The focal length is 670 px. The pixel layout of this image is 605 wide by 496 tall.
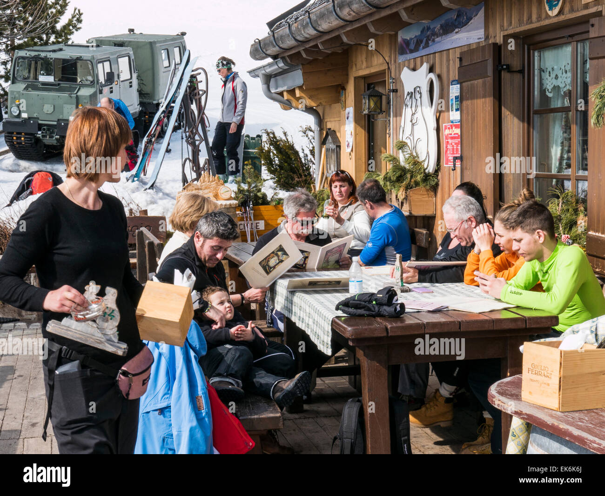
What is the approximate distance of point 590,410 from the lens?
220cm

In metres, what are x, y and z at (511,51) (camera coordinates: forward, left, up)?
(5.55, -1.73, 1.63)

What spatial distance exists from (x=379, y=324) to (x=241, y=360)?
89 cm

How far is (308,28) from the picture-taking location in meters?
8.10

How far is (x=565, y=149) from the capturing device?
510 cm

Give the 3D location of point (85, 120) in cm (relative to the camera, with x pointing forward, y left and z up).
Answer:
(217, 70, 41)

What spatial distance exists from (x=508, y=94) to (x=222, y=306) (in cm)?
336

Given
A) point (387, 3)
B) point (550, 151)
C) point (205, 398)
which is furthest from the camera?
point (387, 3)

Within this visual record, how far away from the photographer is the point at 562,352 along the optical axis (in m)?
2.18

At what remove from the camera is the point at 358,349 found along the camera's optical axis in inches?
120

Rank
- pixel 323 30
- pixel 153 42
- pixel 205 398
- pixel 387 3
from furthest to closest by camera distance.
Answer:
pixel 153 42 → pixel 323 30 → pixel 387 3 → pixel 205 398

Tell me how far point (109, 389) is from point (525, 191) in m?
3.21

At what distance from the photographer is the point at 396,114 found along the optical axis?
26.7ft

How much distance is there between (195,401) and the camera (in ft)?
9.51

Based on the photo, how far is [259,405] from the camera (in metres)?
3.37

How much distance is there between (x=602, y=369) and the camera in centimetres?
222

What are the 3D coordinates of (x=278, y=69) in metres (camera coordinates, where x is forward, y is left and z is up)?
(11.34, 0.40, 3.03)

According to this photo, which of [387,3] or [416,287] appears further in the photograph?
[387,3]

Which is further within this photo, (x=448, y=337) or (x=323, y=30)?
(x=323, y=30)

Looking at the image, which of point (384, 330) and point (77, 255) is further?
point (384, 330)

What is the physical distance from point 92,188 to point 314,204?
2.96 metres

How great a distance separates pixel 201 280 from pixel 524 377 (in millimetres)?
1994
